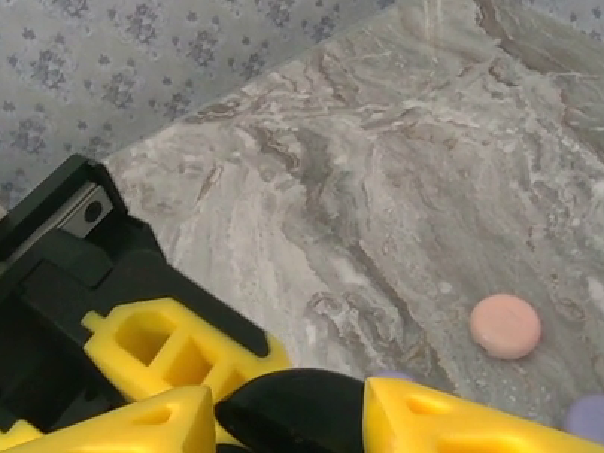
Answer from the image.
Question: Counting everything to the gripper's left as seen by the camera, is the flat round pale pink disc one of the things counted?
Answer: no

Question: Trimming one side off the image so that the flat round pale pink disc stays in, which side goes, the left or right?
Answer: left

